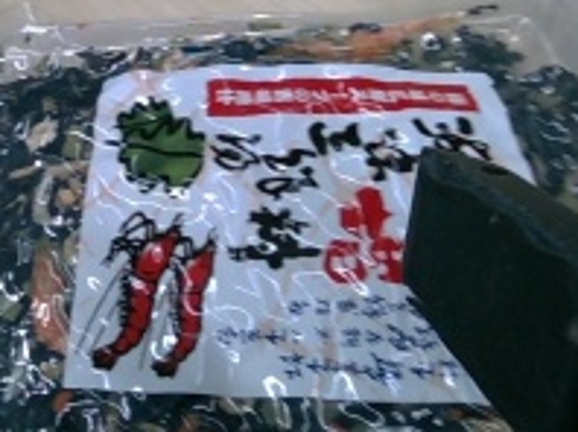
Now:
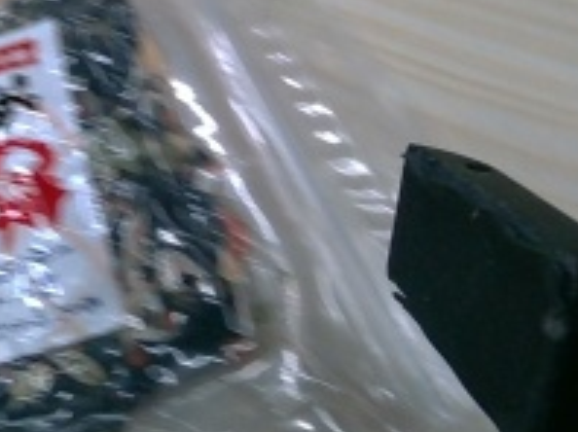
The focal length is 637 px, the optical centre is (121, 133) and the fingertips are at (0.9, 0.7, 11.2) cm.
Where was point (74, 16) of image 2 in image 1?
[517, 79]
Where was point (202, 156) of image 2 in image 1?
out of view
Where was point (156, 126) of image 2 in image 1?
out of view
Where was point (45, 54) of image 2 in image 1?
[487, 106]
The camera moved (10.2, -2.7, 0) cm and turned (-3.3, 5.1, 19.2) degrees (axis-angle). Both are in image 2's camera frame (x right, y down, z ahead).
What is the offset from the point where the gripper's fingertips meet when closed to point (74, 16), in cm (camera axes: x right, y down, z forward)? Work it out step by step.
Same point in image 1: (517, 79)
Lens distortion: small
With the camera's turn undone = (517, 79) rotated by (3.3, -5.1, -19.2) degrees = (404, -68)
Shift in x = 404 - 74 = 330 px
Pixels from centre = 404 - 121 = 283 px
Depth = (focal length * move right - pixels from centre * move ahead) / shift = (637 * 10.2 - 283 * 0) / 330 = (6497.4 - 0) / 330 = 6497.4 / 330 = 19.7 cm
Right of the camera = (x - centre x) * depth / focal length = (74 - 121) * 19.7 / 637 = -1.5 cm
Down from the camera = (y - centre y) * depth / focal length = (16 - 133) * 19.7 / 637 = -3.6 cm
Offset = (right, down, depth) - fingertips = (-1.5, -3.6, 19.7) - (0.9, 0.7, 11.2) = (-2.4, -4.3, 8.5) cm
Between the fingers? no
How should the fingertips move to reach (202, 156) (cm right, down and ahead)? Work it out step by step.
Same point in image 1: out of view, so can't triangulate
Depth by eye ~ 16.6 cm
Right of the camera = (x - centre x) * depth / focal length = (202 - 121) * 16.6 / 637 = 2.1 cm
Down from the camera = (y - centre y) * depth / focal length = (156 - 133) * 16.6 / 637 = 0.6 cm
Offset = (right, down, depth) - fingertips = (2.1, 0.6, 16.6) - (0.9, 0.7, 11.2) = (1.2, -0.1, 5.4) cm
Between the fingers? no
